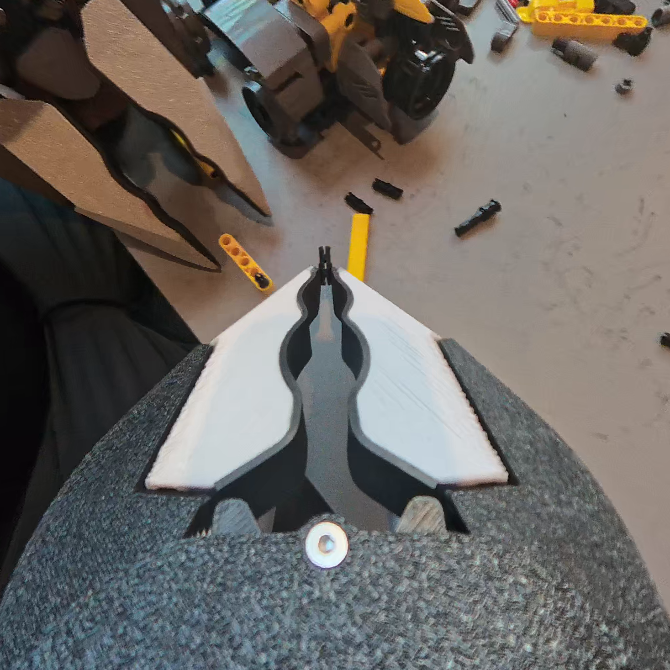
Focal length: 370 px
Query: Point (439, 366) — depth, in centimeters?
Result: 9.0 centimeters
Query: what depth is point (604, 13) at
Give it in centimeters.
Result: 19.8 centimeters
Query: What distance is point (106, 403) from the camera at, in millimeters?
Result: 287 millimeters
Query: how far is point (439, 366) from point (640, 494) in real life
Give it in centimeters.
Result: 13.4 centimeters
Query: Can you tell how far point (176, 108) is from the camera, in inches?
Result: 5.8 inches
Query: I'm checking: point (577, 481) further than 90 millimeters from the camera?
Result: no
